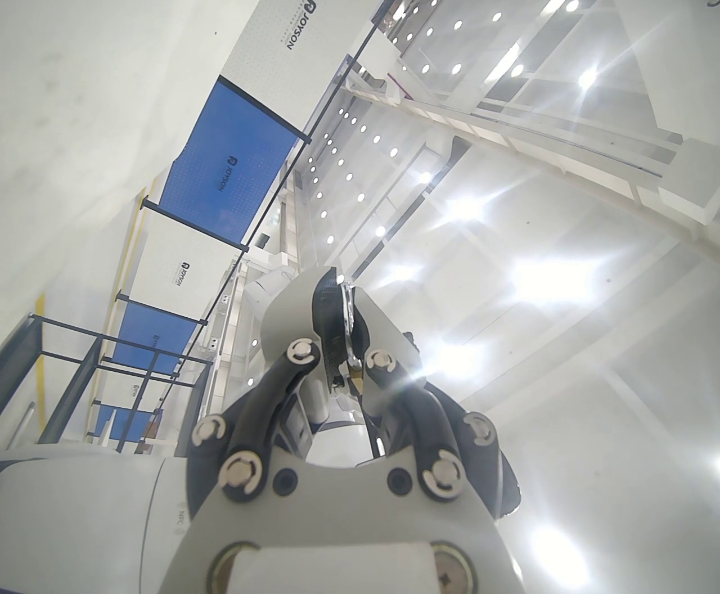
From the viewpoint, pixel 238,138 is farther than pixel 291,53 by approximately 0.42 meters.
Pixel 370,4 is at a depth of 1.97 meters.
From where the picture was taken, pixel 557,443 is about 3.55 meters away.
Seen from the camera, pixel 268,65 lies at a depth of 2.18 meters.
